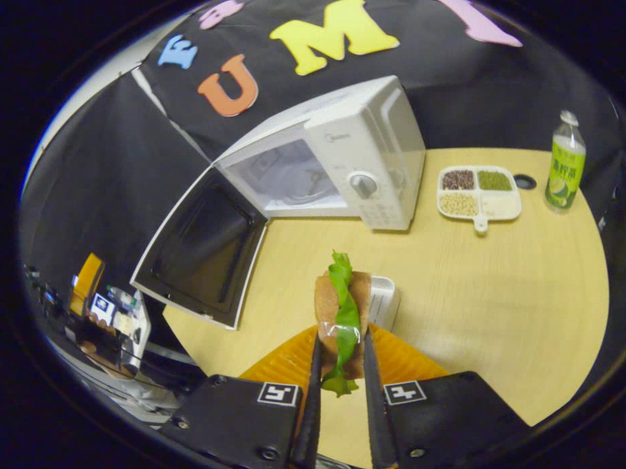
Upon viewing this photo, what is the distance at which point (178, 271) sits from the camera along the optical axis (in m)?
0.367

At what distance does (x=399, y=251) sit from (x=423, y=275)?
68mm

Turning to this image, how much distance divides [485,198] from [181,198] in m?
0.632

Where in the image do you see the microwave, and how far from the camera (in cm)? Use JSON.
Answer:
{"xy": [373, 150], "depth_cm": 24.2}

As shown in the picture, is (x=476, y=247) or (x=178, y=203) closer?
(x=476, y=247)

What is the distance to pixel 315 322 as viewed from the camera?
1.115 feet

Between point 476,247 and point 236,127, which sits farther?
point 236,127

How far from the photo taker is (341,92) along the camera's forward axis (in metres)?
0.342

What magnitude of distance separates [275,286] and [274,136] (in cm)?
33.6

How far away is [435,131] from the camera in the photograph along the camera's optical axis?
516 millimetres

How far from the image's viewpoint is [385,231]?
1.269ft

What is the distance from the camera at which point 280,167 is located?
0.672 meters

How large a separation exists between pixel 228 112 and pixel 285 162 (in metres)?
0.418

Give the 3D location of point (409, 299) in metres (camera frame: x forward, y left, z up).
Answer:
(0.280, -0.139, -0.109)

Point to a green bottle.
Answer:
(565, 163)

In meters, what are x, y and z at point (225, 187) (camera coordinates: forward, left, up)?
(0.534, 0.236, 0.141)

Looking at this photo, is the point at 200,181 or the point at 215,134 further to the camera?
the point at 215,134

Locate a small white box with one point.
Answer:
(384,301)

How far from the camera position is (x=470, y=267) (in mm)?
254

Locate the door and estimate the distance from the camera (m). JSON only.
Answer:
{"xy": [204, 251], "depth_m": 0.445}

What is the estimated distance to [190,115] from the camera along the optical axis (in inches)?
30.06
